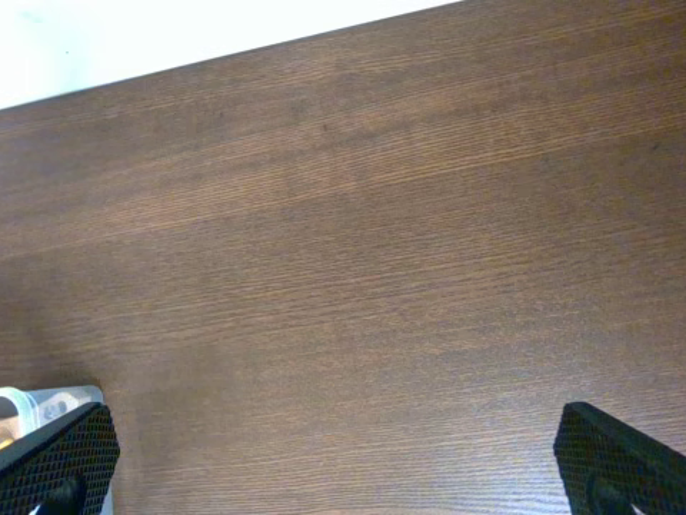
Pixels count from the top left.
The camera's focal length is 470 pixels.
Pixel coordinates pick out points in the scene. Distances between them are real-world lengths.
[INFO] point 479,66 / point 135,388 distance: 398 millimeters.
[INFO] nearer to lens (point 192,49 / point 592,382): Point 592,382.
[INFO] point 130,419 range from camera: 384 millimeters.
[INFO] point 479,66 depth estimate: 392 millimeters.
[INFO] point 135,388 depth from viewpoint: 387 millimeters.
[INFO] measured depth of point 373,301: 375 millimeters.
